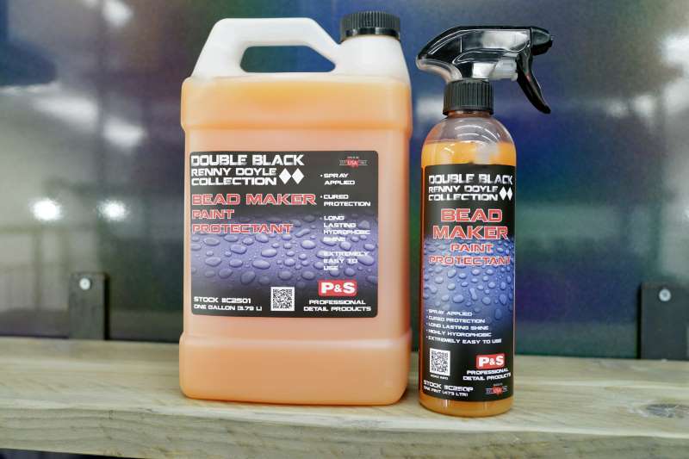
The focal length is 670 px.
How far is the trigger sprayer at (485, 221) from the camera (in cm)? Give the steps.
Edge pixels: (483, 25), (483, 415)
True span: about 25.7 cm
Apparent span = 415 - 25 = 390 px
Depth = focal length * true span / apparent span = 670 * 25.7 / 390 = 44.2 cm
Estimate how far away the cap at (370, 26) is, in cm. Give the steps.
Edge pixels: (340, 26), (400, 25)
True span: about 4.4 cm
Apparent span = sqrt((400 - 340)^2 + (26 - 25)^2) = 60 px
Depth = focal length * true span / apparent span = 670 * 4.4 / 60 = 49.1 cm
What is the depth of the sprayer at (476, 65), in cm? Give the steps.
Edge pixels: (418, 53), (546, 52)
True span: about 8.5 cm
Apparent span = sqrt((546 - 418)^2 + (53 - 52)^2) = 128 px
Depth = focal length * true span / apparent span = 670 * 8.5 / 128 = 44.5 cm
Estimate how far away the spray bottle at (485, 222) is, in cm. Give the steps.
Edge pixels: (483, 26), (483, 415)
True span: about 25.7 cm
Apparent span = 415 - 26 = 389 px
Depth = focal length * true span / apparent span = 670 * 25.7 / 389 = 44.3 cm
